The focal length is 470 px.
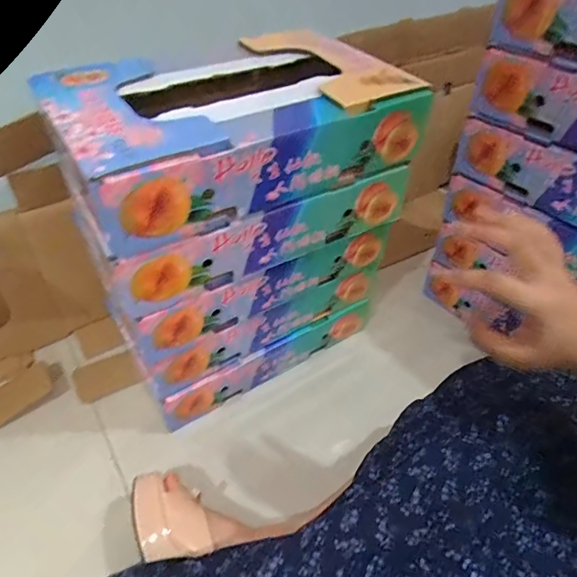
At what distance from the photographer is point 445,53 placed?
38.20 inches

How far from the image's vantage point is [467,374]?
0.546 metres

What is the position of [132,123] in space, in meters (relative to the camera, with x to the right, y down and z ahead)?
(-0.153, -0.162, 0.456)

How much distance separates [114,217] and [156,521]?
0.366 meters

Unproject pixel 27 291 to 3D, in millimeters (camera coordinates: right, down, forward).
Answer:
(-451, 6, 803)

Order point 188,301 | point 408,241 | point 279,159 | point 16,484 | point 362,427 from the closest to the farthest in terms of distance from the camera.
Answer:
point 279,159, point 188,301, point 16,484, point 362,427, point 408,241

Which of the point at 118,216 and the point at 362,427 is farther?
the point at 362,427

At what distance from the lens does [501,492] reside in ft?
1.416

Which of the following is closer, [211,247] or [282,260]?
[211,247]

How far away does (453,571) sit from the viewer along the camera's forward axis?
39.5 centimetres

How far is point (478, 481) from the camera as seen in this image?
1.435ft

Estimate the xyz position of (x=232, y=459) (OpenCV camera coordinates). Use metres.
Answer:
(-0.084, 0.256, 0.695)

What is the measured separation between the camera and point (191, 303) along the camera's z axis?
1.845 feet

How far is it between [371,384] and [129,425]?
42.6cm

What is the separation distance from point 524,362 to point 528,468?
12.3 cm

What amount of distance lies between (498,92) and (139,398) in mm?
737

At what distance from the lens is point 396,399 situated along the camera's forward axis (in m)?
0.856

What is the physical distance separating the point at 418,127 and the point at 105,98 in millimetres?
370

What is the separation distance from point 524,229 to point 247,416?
24.74 inches

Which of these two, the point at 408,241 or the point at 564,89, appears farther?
the point at 408,241

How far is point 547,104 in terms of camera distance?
62.9 centimetres

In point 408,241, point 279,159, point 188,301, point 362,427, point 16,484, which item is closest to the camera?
point 279,159

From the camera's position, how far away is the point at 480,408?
0.494m
